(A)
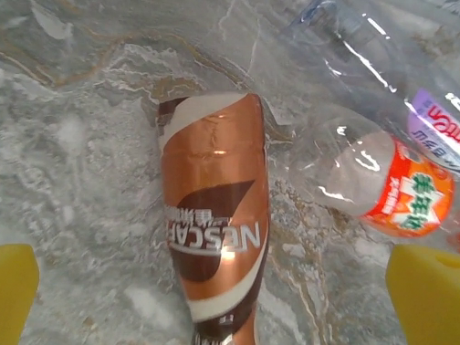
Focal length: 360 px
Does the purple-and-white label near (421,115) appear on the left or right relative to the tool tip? Right
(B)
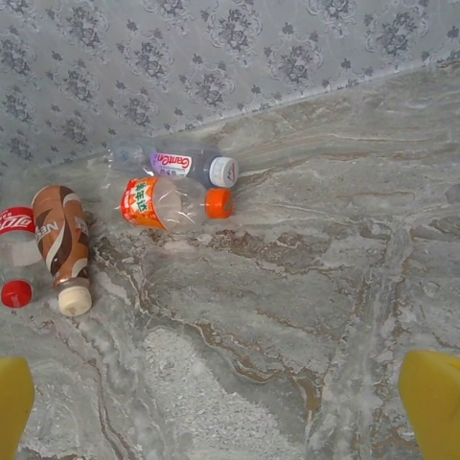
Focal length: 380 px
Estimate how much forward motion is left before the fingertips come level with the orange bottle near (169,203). About 0.284 m
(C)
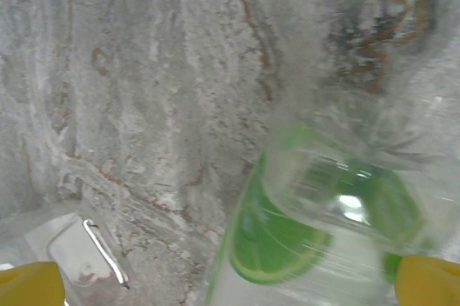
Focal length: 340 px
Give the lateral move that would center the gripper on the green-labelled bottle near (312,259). 0.026 m to the right
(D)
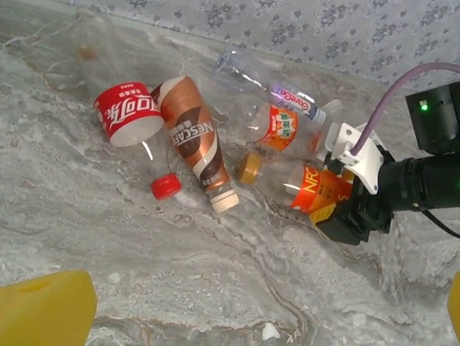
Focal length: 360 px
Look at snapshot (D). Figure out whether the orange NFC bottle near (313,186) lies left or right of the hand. Right
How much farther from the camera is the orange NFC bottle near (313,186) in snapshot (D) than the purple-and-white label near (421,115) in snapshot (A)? 0.235 m
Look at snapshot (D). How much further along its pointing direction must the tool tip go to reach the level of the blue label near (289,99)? About 0.433 m
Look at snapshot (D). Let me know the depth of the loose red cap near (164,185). About 0.380 m
